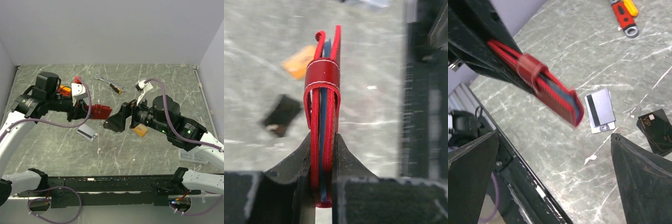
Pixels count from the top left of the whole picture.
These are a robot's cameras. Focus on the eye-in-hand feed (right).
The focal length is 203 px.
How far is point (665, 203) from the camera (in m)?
0.071
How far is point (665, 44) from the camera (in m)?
0.483
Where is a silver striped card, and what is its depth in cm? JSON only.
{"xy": [599, 109], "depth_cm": 48.4}
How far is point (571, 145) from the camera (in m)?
0.485
